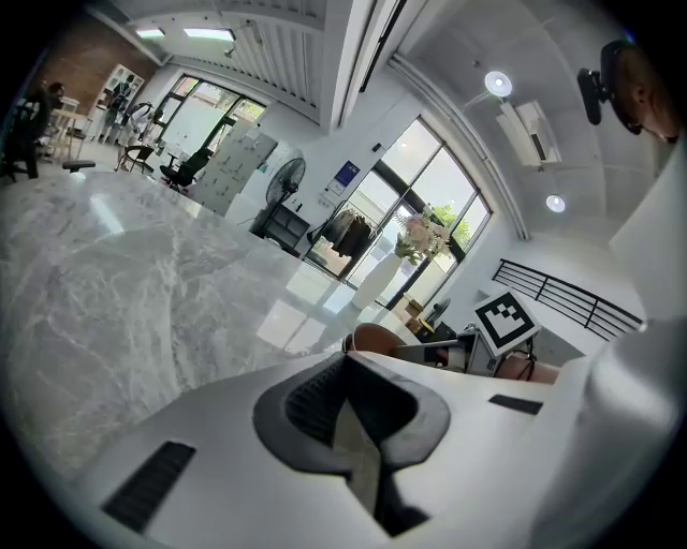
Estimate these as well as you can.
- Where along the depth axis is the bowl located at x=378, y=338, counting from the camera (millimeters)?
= 235
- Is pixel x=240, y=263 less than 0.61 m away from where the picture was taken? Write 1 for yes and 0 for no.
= 1
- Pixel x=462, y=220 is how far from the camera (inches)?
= 149.6
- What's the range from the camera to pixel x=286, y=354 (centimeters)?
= 18.7
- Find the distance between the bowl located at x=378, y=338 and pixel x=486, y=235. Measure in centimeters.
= 554.8
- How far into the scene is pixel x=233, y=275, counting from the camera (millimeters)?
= 243
